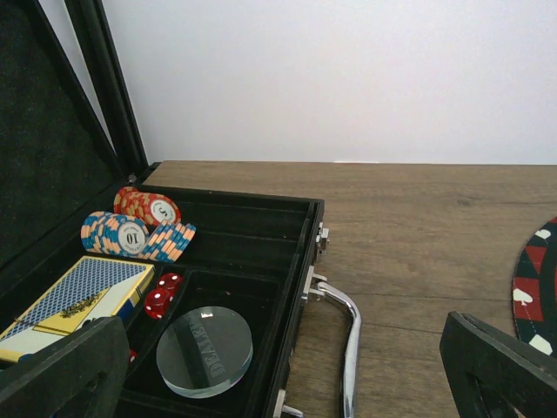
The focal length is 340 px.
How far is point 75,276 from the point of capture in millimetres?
258

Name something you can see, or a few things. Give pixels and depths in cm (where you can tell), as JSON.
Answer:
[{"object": "clear dealer button", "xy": [204, 350]}, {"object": "blue card box", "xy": [78, 292], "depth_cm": 24.4}, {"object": "case handle", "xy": [352, 348], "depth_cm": 21.3}]

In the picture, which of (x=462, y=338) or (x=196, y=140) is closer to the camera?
(x=462, y=338)

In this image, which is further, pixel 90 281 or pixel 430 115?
pixel 430 115

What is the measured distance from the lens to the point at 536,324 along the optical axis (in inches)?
9.03

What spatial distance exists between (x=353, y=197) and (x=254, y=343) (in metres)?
0.213

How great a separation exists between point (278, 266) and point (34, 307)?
0.176 m

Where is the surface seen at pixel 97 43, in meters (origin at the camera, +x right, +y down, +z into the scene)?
(-0.221, -0.203, 0.405)

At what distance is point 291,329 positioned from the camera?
0.201m

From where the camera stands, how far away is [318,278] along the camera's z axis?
0.243m

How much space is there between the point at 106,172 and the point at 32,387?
32.0 cm

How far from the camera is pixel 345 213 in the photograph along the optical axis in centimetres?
35.6

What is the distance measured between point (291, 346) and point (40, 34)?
31.6cm

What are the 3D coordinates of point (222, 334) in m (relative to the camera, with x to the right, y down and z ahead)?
(-0.039, 0.080, 0.222)

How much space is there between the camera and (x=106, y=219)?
0.285 metres

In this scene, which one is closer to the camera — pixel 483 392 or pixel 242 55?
pixel 483 392

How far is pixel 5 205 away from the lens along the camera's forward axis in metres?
0.252

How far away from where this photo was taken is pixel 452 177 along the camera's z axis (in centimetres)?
40.9
